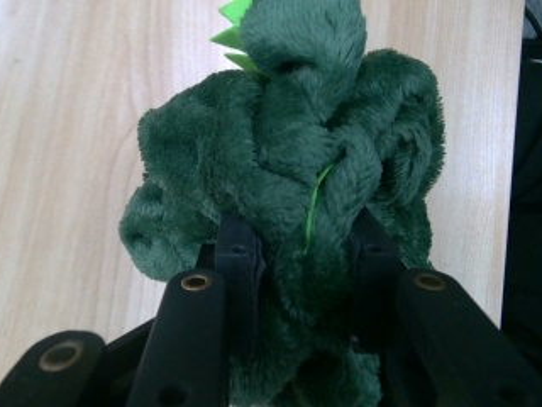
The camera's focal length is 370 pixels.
the point at (x=100, y=309) z-depth: 9 inches.
distance camera to the point at (x=160, y=78): 10 inches.
lens-to-point at (x=505, y=182) distance: 9 inches.
camera proximity the point at (x=381, y=95) vs the point at (x=525, y=290): The point at (x=381, y=95).
